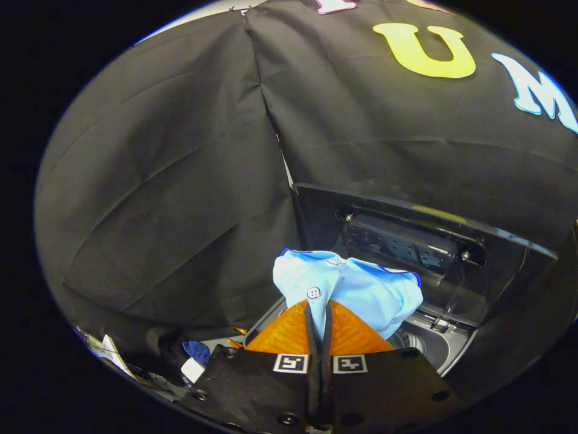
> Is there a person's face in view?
No, there is no face in view.
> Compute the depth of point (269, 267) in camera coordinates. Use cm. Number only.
85.7
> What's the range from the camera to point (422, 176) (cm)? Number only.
57.4
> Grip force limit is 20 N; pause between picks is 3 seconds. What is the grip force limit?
20 N
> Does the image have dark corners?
Yes, the wide fisheye view leaves the corners black.
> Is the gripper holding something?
Yes, light blue fabric.
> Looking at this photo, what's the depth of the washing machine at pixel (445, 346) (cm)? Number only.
17.3
